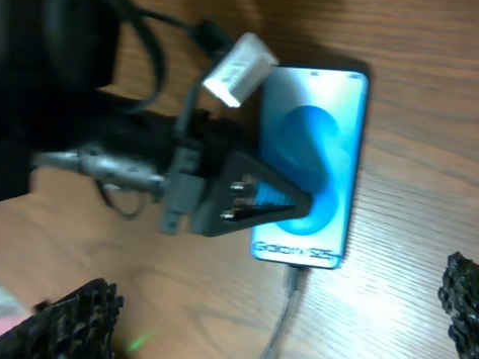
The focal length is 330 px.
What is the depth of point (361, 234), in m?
0.258
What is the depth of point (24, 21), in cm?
16.1
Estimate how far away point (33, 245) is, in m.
0.568
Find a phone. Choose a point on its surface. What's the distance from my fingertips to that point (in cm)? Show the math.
Where the fingertips would meet: pixel (264, 295), depth ≈ 9.5 cm
Phone: pixel (314, 97), depth ≈ 24.3 cm
Ahead = object depth - fingertip depth = 24.3 - 9.5 = 14.8 cm
Right of the fingertips ≈ 3.7 cm
Down from the fingertips ≈ -9.2 cm
Total distance = √(ahead² + right² + down²) = √(14.8² + 3.7² + (-9.2)²) = 17.8 cm
